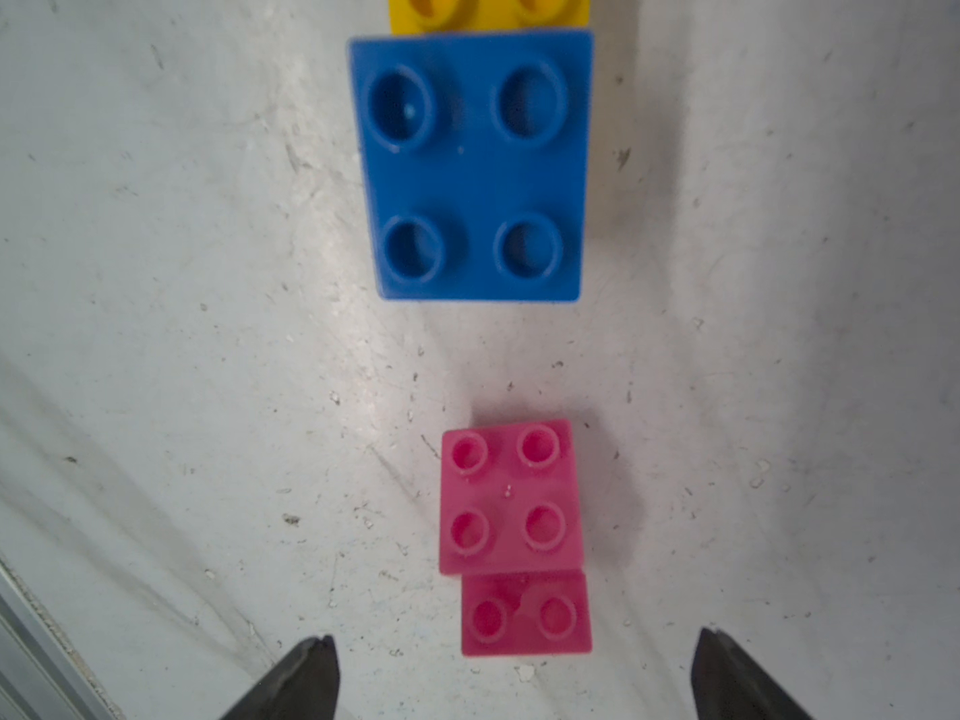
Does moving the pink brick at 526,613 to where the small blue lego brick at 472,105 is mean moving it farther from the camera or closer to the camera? closer
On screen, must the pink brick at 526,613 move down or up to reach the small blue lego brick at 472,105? up
